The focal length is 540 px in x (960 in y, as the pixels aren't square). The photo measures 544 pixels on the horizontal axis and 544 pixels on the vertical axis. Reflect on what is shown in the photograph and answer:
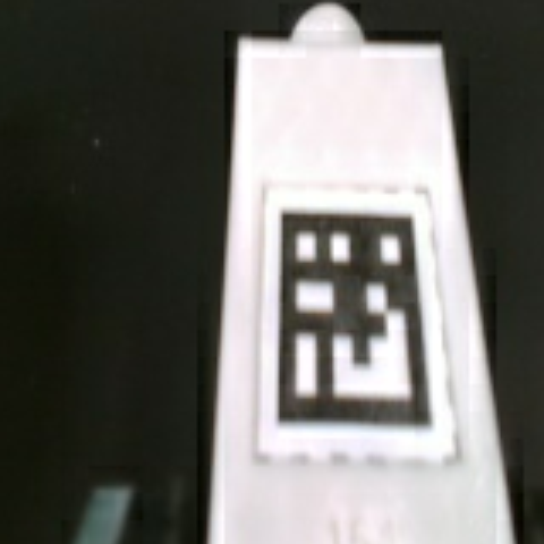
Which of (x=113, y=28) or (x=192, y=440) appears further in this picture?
(x=113, y=28)

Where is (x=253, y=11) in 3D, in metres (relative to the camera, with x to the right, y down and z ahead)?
(-0.005, -0.041, 0.148)

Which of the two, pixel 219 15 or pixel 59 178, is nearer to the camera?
pixel 59 178

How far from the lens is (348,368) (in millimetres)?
63

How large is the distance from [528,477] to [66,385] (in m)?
0.09

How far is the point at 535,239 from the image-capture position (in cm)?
11.9

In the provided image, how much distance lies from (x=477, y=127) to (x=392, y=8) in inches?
1.28

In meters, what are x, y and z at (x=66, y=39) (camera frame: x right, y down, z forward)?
(-0.054, -0.034, 0.145)

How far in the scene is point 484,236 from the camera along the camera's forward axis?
0.394ft

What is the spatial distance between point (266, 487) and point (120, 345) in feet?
0.20

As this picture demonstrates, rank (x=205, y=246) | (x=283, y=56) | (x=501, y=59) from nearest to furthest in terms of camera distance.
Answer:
(x=283, y=56)
(x=205, y=246)
(x=501, y=59)

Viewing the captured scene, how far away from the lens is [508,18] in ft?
0.48

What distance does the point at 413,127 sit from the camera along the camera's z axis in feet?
0.28

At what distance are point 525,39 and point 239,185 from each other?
0.10 metres

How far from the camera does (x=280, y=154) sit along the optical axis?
3.34 inches

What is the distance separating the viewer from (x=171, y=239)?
0.12 metres

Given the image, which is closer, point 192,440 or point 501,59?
point 192,440

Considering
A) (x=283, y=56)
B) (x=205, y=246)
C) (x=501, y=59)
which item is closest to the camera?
(x=283, y=56)

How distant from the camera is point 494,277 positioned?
0.12 m

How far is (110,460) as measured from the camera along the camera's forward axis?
102 mm

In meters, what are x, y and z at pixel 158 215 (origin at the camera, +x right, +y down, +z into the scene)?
(-0.026, -0.007, 0.123)

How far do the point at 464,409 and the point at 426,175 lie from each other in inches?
1.06

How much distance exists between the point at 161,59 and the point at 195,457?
0.216 feet
